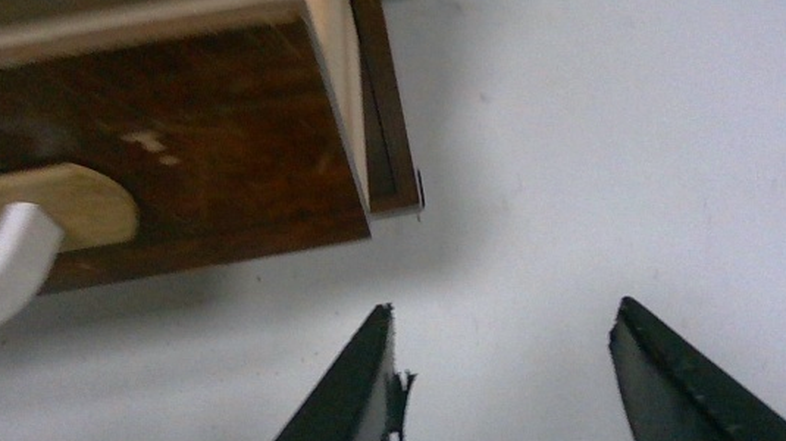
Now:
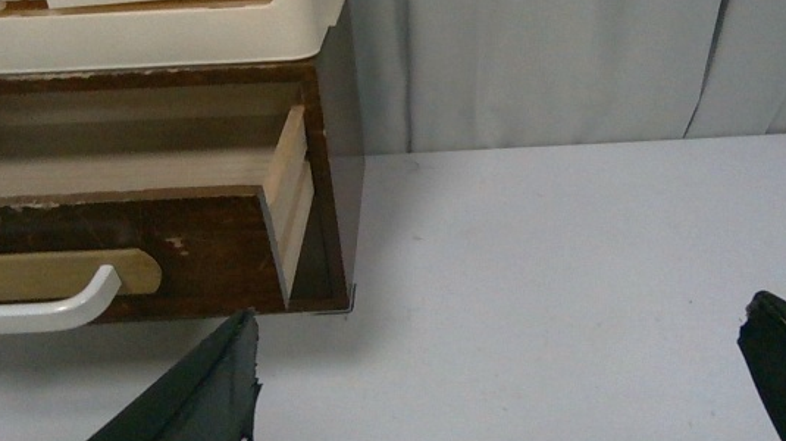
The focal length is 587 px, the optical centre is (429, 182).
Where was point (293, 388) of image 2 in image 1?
hidden
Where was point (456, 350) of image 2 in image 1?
[582, 242]
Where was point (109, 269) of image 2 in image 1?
[27, 211]
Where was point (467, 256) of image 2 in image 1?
[558, 113]
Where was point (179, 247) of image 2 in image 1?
[158, 151]
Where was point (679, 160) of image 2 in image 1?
out of view
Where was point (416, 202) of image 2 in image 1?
[469, 52]
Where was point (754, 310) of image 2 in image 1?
on the gripper
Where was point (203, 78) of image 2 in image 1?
out of view
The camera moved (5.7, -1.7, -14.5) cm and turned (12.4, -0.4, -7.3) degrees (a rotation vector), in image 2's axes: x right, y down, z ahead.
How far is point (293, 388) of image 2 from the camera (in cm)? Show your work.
Match in image 1: hidden, so can't triangulate
Depth ≈ 42.6 cm
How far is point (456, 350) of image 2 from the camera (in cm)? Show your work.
Match in image 1: (582, 242)
Lens distortion: small
With the camera's turn undone = (582, 242) rotated by (-12.4, 0.4, 7.3) degrees = (577, 396)
Shift in x = 577 − 456 = 121 px
Pixels from centre = 577 − 429 = 148 px
Depth = (focal length × move right − pixels from centre × move ahead) ÷ shift = (587 × 5.7 − 148 × (-14.5)) ÷ 121 = (3345.9 − (-2146)) ÷ 121 = 5491.9 ÷ 121 = 45.4 cm
